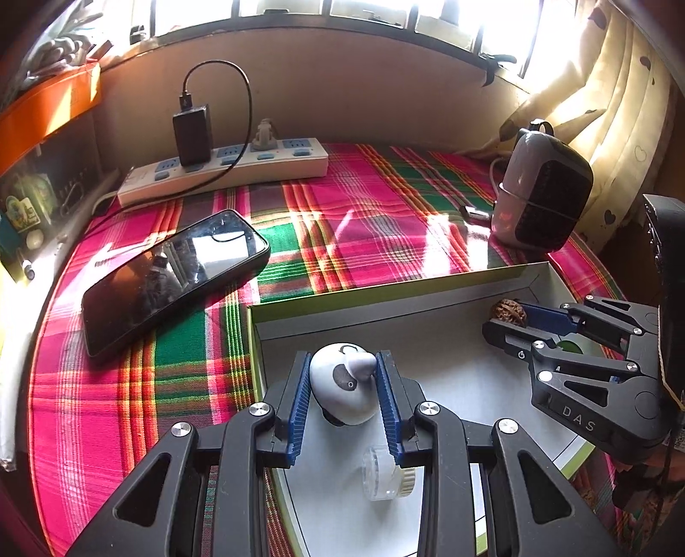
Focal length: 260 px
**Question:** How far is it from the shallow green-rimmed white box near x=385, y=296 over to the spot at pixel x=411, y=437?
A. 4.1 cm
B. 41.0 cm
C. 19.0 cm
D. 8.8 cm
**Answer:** D

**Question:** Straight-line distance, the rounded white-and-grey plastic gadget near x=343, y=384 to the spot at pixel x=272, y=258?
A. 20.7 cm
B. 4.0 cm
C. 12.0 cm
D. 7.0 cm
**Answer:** C

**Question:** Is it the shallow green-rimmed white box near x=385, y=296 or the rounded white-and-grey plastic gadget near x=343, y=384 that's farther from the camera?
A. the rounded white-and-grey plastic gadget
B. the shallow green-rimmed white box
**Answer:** B

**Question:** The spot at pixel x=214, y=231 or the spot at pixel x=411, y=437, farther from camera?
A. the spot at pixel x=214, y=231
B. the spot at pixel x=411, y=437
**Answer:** A

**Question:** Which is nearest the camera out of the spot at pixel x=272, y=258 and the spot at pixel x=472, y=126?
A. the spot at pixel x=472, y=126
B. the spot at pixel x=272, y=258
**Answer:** B

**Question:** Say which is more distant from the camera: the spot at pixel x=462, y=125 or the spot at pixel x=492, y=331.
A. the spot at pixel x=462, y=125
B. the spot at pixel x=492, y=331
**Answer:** A

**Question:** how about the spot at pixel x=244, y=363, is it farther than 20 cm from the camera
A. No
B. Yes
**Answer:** A

